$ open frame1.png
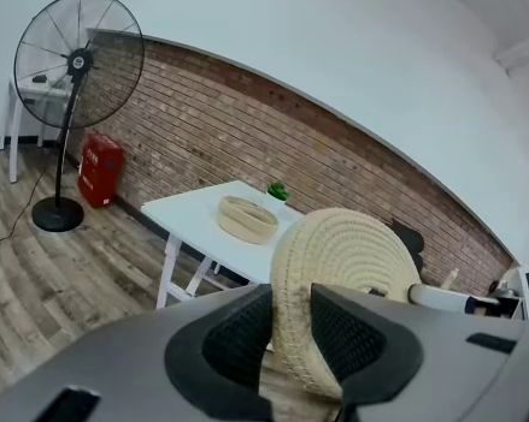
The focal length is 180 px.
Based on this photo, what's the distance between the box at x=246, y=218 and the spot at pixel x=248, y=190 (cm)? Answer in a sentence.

I get 60.4cm.

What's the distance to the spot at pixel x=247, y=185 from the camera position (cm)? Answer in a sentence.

The depth is 122.1cm.

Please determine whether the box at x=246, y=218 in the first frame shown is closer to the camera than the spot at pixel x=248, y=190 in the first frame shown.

yes

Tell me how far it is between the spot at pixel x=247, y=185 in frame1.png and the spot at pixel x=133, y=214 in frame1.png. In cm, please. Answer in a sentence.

The distance is about 110.8cm.

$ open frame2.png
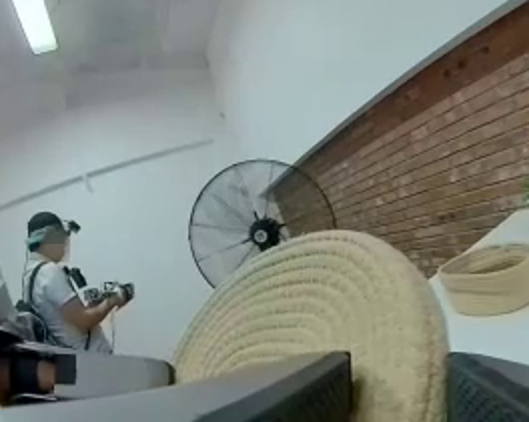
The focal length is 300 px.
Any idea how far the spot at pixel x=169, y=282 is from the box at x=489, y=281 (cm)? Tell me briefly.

Approximately 280.8cm.

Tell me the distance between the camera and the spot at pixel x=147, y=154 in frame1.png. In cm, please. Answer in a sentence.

It's about 132.0cm away.

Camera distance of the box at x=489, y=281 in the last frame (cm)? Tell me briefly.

Somewhere near 39.2cm.

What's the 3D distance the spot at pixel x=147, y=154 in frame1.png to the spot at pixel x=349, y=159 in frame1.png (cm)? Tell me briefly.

Somewhere around 153.1cm.

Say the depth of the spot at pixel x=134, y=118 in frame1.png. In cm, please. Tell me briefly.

126.5cm or so.

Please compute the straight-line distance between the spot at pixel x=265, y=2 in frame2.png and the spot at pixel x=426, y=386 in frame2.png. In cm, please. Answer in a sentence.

My estimate is 236.6cm.

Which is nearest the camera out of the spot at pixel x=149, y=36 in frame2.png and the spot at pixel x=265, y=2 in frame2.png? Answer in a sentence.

The spot at pixel x=265, y=2 in frame2.png is in front.

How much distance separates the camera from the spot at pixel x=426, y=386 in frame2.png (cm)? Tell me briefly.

Roughly 8.8cm from the viewpoint.

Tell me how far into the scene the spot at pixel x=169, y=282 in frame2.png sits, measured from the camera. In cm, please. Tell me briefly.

Maybe 286.7cm.

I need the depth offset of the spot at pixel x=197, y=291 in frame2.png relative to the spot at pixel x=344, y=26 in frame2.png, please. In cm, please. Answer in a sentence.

It's 160.7cm farther away.

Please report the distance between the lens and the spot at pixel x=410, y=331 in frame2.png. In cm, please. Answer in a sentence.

The camera is 9.9cm from the spot at pixel x=410, y=331 in frame2.png.

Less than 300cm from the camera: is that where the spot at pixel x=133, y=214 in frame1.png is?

yes

